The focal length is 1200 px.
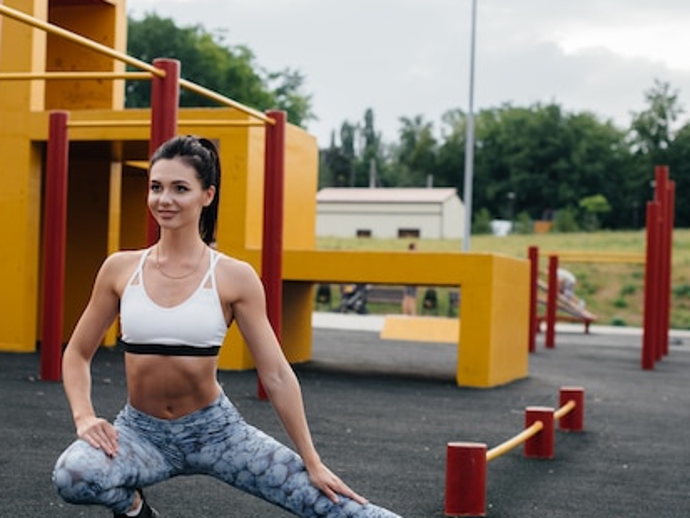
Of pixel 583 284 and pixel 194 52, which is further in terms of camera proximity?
pixel 194 52

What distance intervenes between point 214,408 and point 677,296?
30868mm

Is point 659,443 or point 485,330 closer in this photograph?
point 659,443

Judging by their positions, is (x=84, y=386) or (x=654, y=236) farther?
(x=654, y=236)

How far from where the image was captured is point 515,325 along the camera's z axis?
12.3 meters

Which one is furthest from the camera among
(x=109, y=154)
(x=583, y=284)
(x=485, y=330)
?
(x=583, y=284)

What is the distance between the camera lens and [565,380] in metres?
12.8

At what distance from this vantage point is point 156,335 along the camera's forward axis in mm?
3567

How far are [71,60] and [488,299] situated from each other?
21.6 feet

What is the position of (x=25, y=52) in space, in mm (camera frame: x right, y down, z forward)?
(-3439, -2225, 12895)

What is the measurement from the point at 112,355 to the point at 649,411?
5675 millimetres

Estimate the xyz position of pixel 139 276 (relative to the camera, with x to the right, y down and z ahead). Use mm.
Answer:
(-629, 54, 3666)

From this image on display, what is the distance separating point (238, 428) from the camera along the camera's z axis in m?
3.68

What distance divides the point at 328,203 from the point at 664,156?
19829 millimetres

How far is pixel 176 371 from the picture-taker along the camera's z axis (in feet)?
11.8

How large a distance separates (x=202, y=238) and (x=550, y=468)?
3.39 metres

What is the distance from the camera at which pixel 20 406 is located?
25.9 feet

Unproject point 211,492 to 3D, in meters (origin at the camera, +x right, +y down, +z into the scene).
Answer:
(-0.59, 1.03, 5.27)

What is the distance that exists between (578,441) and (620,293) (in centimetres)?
2665

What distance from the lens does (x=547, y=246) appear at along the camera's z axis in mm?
46622

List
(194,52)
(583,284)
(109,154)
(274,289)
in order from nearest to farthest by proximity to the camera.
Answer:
(274,289) → (109,154) → (583,284) → (194,52)

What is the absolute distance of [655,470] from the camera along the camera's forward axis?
22.1 feet

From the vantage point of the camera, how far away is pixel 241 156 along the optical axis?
1227cm
